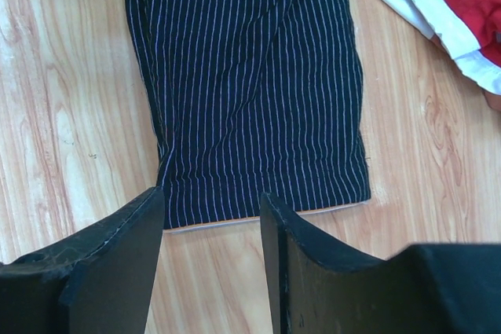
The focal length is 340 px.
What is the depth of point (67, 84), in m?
0.20
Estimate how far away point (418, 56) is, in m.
0.28
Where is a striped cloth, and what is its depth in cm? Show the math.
Pixel: (243, 34)
Endpoints: (149, 99), (361, 71)
Size in the image = √((361 - 149)² + (99 - 71)²) = 214 px
Actual size ≈ 14.9 cm
Depth = focal length × actual size / size in the image = 340 × 14.9 / 214 = 23.7 cm
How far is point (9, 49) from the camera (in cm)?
19.6
